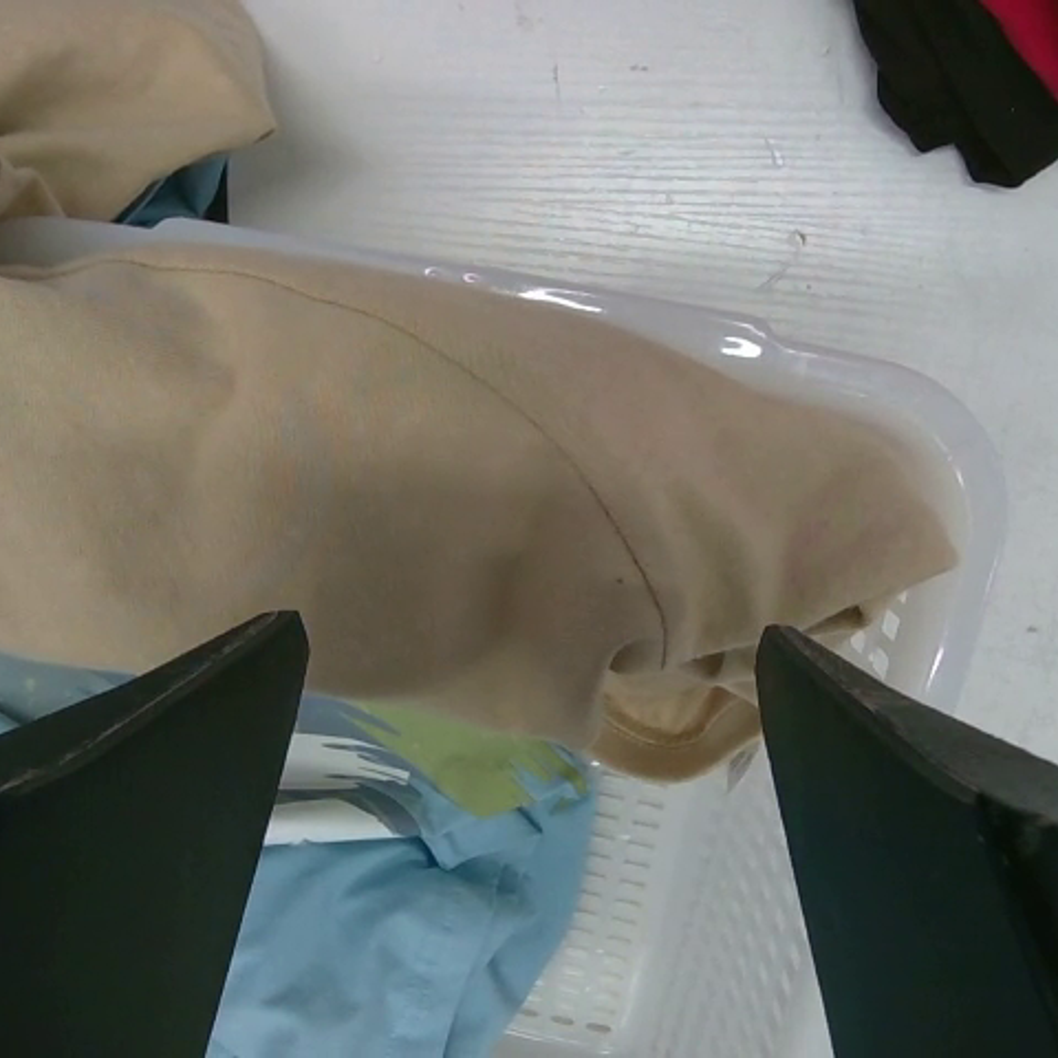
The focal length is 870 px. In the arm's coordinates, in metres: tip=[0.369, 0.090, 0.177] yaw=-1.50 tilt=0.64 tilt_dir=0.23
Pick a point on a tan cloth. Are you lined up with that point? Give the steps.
Tan cloth: at (532, 523)
Going straight down, the gripper lands at: (549, 588)
Gap right in the picture ≈ -0.004 m
Gap up in the picture ≈ 0.013 m
Picture right, in the arm's axes = (cos(yaw), sin(yaw)) = (cos(-1.50), sin(-1.50)) = (0.071, -0.997)
Picture up, in the arm's axes = (-sin(yaw), cos(yaw)) = (0.997, 0.071)
Move = gap right · picture right + gap up · picture up = -0.004 · (0.071, -0.997) + 0.013 · (0.997, 0.071) = (0.013, 0.005) m
New position = tip + move = (0.369, 0.090) + (0.013, 0.005) = (0.382, 0.095) m
Length of the move = √(0.013² + 0.005²) = 0.014 m
Lined up (within 0.02 m)? 0.014 < 0.02, so yes
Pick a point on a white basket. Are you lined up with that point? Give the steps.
White basket: at (684, 957)
Going straight down, the gripper lands at: (549, 588)
Gap right in the picture ≈ 0.037 m
Gap up in the picture ≈ -0.205 m
Picture right, in the arm's axes = (cos(yaw), sin(yaw)) = (cos(-1.50), sin(-1.50)) = (0.071, -0.997)
Picture up, in the arm's axes = (-sin(yaw), cos(yaw)) = (0.997, 0.071)
Move = gap right · picture right + gap up · picture up = 0.037 · (0.071, -0.997) + (-0.205) · (0.997, 0.071) = (-0.202, -0.051) m
New position = tip + move = (0.369, 0.090) + (-0.202, -0.051) = (0.167, 0.039) m
Length of the move = √((-0.202)² + (-0.051)²) = 0.208 m
Lined up (within 0.02 m)? 0.208 ≥ 0.02, so no
